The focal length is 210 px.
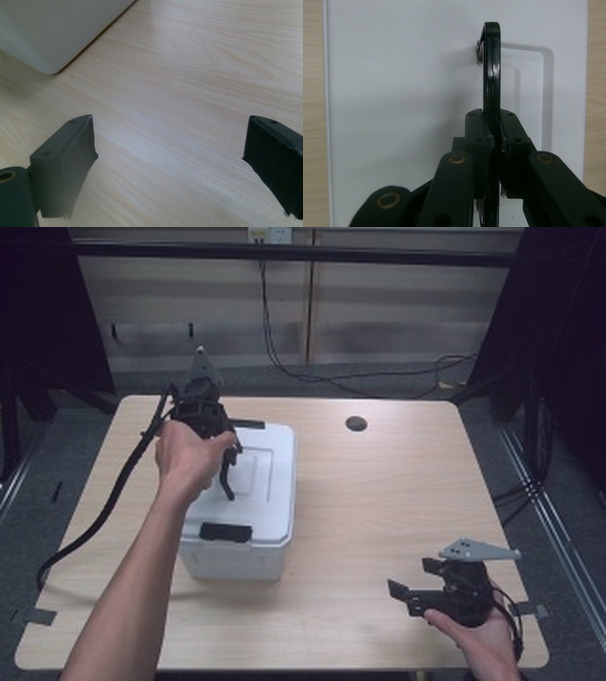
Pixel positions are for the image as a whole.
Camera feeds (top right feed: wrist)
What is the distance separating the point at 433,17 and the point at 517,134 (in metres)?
0.165

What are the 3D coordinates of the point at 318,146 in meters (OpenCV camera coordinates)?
(-0.158, 0.038, 0.251)

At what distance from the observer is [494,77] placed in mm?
94

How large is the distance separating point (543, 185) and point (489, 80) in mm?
52

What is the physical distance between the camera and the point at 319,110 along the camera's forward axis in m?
0.248

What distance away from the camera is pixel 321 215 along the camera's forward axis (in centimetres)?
26.2

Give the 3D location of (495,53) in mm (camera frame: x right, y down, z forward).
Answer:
(19, -28, 93)

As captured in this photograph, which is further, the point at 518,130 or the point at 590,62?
the point at 590,62

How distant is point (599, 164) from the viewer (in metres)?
0.342

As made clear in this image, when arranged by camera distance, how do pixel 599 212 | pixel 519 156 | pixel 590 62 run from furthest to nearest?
pixel 590 62
pixel 519 156
pixel 599 212

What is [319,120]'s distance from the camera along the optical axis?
0.817 feet

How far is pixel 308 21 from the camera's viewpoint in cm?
24.0

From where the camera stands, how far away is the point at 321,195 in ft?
0.848

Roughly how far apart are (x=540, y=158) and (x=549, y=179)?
12 mm

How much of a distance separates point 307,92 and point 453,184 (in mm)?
252

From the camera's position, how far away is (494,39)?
92 mm

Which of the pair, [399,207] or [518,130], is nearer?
[399,207]
